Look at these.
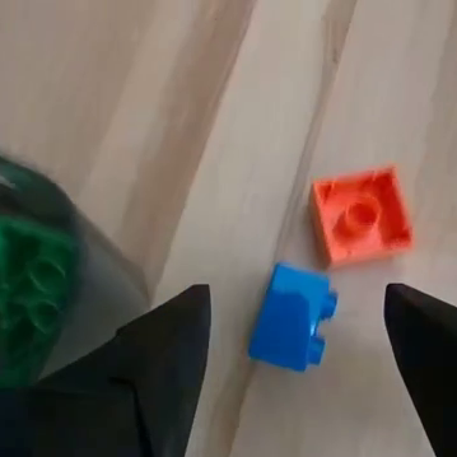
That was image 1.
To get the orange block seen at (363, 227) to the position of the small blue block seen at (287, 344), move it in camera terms 2.9 cm to the left, 4.2 cm down and 0.7 cm back.
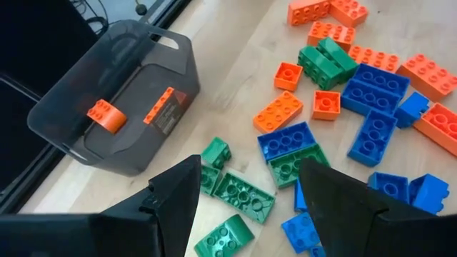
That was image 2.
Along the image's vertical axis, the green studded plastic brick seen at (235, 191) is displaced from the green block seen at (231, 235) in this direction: up.
